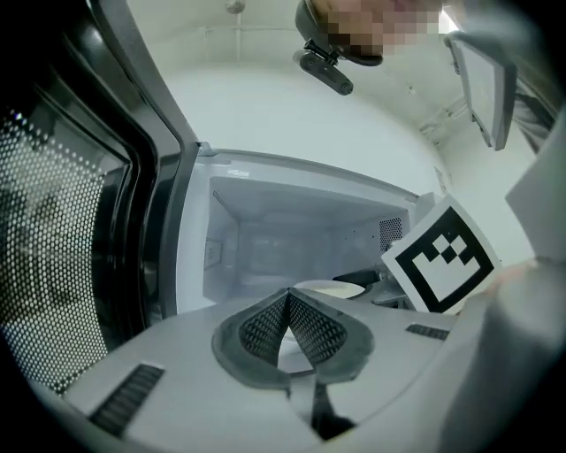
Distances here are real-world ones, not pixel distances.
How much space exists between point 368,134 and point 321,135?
1.809 feet

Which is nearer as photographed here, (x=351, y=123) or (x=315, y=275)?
(x=315, y=275)

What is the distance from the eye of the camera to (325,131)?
2.798 ft

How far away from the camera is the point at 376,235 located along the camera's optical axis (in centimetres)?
23.6

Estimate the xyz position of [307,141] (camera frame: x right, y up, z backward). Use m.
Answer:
(0.155, 0.569, -0.808)

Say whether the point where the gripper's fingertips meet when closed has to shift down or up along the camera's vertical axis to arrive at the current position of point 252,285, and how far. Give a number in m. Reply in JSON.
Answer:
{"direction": "down", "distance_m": 0.123}

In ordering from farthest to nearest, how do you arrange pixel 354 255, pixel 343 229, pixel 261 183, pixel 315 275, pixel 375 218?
pixel 315 275 → pixel 343 229 → pixel 354 255 → pixel 375 218 → pixel 261 183

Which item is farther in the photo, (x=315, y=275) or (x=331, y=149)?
(x=331, y=149)

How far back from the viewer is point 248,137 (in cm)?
72.6

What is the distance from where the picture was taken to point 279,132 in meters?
0.78

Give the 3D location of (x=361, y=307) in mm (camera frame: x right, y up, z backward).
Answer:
(43, -47, -62)

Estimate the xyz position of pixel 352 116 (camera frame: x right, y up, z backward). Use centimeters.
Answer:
(63.7, 102.1, -96.2)

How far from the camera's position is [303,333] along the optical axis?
3.02 inches

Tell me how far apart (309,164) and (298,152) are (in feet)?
2.50

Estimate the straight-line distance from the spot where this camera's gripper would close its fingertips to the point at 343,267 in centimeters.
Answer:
27.8

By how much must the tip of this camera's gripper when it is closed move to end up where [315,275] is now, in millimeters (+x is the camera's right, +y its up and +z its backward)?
(90, -107, -291)

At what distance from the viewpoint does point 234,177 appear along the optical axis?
0.12 m

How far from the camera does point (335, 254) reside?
37.8 centimetres

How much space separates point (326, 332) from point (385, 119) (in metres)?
2.08

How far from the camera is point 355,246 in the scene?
294 mm

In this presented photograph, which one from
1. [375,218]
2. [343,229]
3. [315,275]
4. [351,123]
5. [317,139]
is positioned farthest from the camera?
[351,123]

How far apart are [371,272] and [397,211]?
11.5cm

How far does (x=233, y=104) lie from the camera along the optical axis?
2.449 ft

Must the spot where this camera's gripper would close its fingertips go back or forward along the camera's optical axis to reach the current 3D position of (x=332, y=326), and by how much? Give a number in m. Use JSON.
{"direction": "back", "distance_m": 0.052}

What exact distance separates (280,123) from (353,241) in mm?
908

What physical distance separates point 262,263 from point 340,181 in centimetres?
31.4

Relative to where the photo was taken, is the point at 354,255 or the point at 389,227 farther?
the point at 354,255
